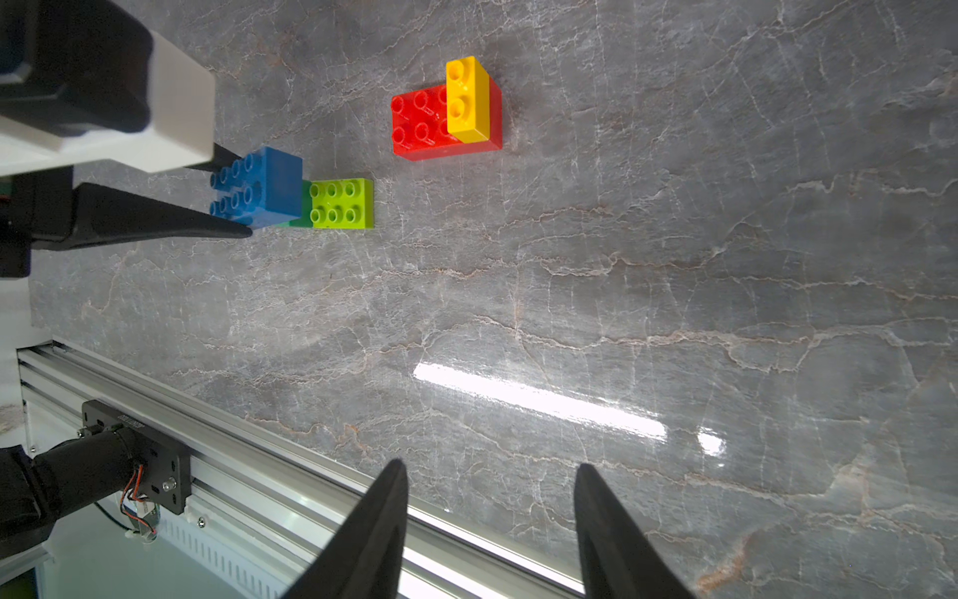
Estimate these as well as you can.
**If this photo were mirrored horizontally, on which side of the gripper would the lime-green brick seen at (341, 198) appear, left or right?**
right

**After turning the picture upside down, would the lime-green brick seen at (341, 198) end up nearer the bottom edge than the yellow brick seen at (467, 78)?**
no

